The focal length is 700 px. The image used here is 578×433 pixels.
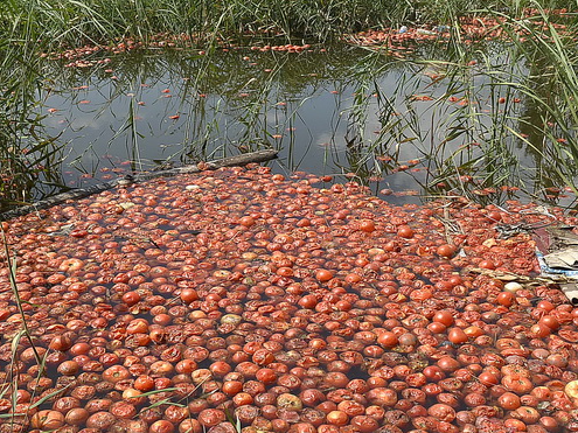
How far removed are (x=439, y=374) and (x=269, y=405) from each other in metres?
0.52

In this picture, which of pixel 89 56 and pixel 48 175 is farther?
pixel 89 56

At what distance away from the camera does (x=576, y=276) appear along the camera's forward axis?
2.58 metres

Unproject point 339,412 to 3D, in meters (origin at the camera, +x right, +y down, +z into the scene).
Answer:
(0.13, 0.52, 1.89)

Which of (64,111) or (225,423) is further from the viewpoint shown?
(64,111)

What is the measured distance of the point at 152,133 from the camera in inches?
164

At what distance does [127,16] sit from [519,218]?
12.7 ft

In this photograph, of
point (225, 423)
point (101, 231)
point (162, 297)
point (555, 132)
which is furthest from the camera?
point (555, 132)

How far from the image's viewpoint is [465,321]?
2354 mm

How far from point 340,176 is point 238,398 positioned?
1.91 metres

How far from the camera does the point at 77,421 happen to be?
1.84 metres

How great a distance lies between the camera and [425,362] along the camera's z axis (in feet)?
7.07

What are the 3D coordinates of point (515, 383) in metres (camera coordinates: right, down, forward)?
(0.64, 0.47, 2.04)

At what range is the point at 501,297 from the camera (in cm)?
248

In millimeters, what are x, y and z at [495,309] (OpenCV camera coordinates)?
(695, 316, 2433)

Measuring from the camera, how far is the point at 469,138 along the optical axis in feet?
11.8

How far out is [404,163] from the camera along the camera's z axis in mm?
3803

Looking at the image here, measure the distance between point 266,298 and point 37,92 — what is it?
2.07m

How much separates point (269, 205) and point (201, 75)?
6.66ft

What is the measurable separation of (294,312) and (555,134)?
240 cm

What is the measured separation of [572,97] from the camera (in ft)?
9.76

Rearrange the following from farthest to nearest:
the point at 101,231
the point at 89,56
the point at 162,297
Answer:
the point at 89,56
the point at 101,231
the point at 162,297

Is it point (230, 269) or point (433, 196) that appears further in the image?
point (433, 196)
